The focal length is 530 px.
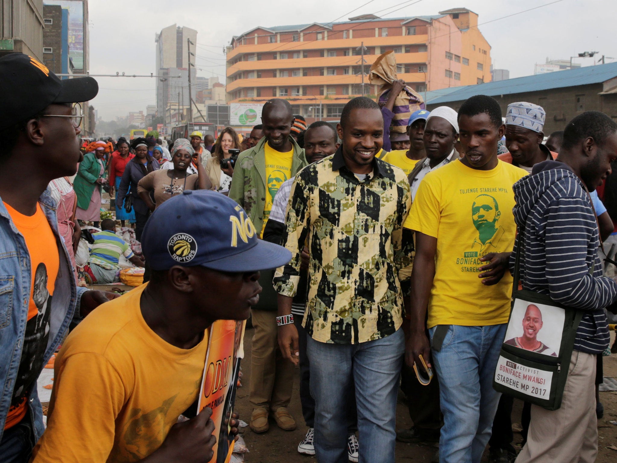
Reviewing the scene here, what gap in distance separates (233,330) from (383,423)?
4.05 ft

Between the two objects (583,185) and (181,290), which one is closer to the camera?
(181,290)

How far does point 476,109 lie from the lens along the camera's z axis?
10.1 feet

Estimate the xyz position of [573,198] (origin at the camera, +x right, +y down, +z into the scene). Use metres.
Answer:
(1.24, -0.15, 2.47)

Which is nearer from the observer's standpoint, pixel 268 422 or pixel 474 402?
pixel 474 402

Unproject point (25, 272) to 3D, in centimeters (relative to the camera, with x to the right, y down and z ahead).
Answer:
(-91, 13, 171)

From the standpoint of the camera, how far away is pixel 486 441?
311 centimetres

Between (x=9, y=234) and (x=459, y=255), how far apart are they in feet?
7.28

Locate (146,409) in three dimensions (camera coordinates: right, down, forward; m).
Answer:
(-0.52, 0.58, 1.71)

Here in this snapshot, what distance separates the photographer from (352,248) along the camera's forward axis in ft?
9.44

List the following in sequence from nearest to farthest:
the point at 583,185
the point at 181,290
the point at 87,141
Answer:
the point at 181,290 < the point at 583,185 < the point at 87,141

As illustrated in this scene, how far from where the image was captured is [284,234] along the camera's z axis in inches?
121

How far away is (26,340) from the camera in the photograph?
1.81 metres

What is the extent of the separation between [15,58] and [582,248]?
2.44 meters

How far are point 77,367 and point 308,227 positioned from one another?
1.73m

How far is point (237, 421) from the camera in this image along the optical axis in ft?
7.27

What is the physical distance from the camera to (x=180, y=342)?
1838 millimetres

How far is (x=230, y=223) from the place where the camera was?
1.75m

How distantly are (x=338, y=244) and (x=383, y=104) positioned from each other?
3.21m

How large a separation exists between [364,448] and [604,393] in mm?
3147

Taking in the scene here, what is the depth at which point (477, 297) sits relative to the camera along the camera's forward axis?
9.71 ft

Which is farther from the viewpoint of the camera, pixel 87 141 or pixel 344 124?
pixel 87 141

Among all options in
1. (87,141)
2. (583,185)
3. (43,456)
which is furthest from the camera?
(87,141)
